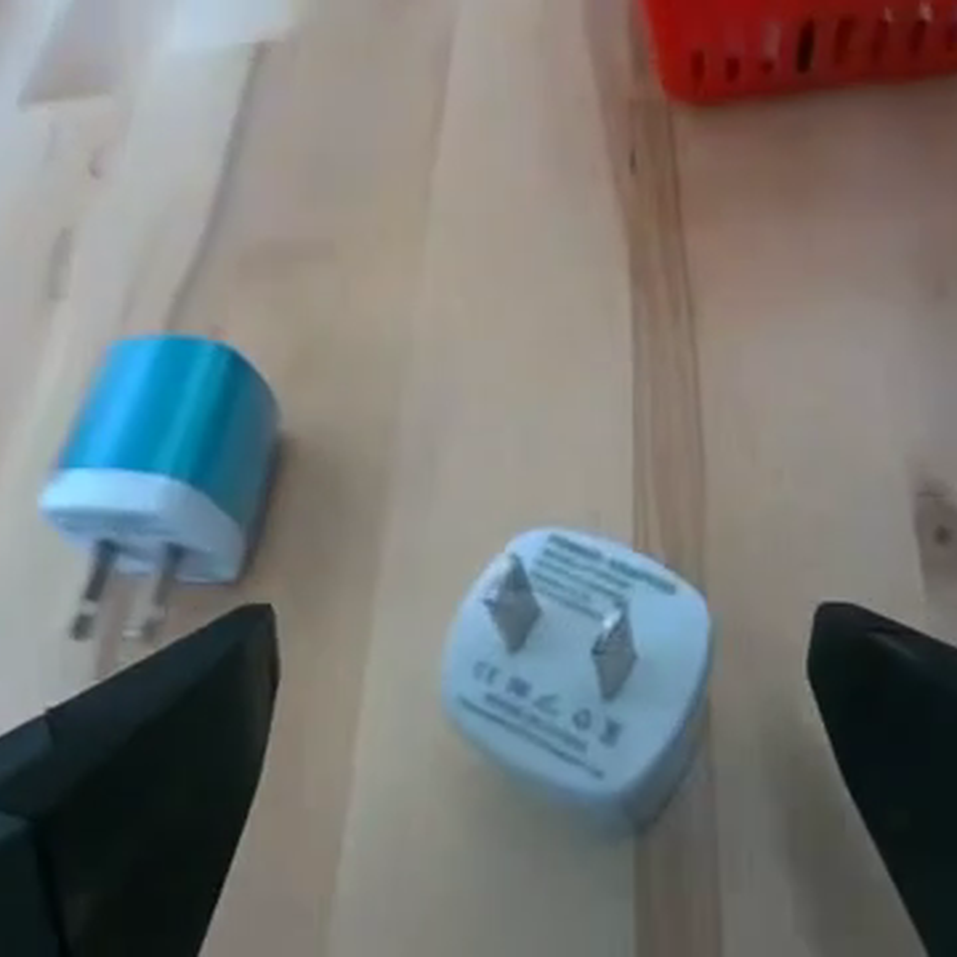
Could the gripper sweep through the whole right half of the photo and hit the teal plug adapter at [166, 466]?
Answer:
no
Which of the white plug adapter at [580, 673] or the teal plug adapter at [166, 466] would a right-to-left scan of the image pass over second?
Answer:
the teal plug adapter
